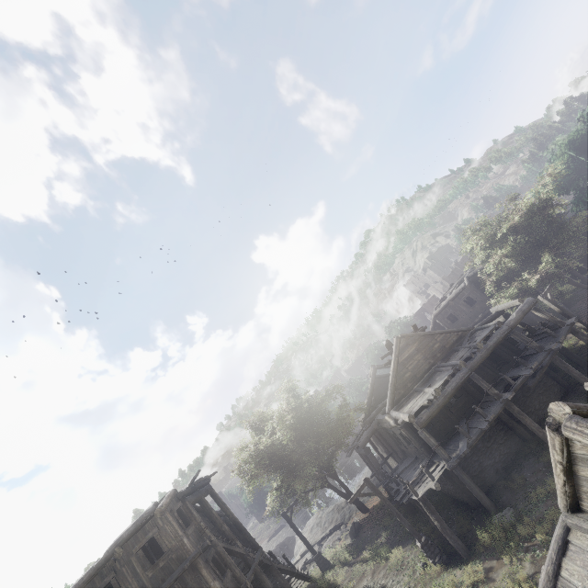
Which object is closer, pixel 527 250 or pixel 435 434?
pixel 435 434

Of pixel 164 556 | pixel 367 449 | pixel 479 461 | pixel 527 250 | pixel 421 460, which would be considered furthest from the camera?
pixel 527 250

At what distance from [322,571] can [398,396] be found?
1444 cm

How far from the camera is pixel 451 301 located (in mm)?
28844

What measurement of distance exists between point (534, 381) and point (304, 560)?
82.1 ft

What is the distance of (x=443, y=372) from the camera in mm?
18141

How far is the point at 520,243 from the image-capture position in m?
23.6

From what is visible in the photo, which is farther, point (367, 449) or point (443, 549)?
point (367, 449)

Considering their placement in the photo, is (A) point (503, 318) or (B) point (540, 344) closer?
(B) point (540, 344)

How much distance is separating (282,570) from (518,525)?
49.8 ft

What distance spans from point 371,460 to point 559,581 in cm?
1454

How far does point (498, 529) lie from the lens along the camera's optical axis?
12555 millimetres

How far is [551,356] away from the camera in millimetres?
16953

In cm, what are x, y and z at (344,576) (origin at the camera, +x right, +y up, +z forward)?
(318, -1764, 1836)

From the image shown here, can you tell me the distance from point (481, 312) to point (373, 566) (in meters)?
21.8

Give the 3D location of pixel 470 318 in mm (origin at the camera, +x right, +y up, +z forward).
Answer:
(16947, -2333, 28172)

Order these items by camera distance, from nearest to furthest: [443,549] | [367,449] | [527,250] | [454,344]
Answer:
[443,549] → [454,344] → [367,449] → [527,250]

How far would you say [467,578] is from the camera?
12.1 metres

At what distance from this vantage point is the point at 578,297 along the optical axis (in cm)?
2956

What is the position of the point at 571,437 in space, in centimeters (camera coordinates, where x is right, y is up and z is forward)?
(503, -261, 534)

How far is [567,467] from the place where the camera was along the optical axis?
248 inches

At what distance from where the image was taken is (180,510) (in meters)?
15.7

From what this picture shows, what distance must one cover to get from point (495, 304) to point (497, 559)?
1965 centimetres
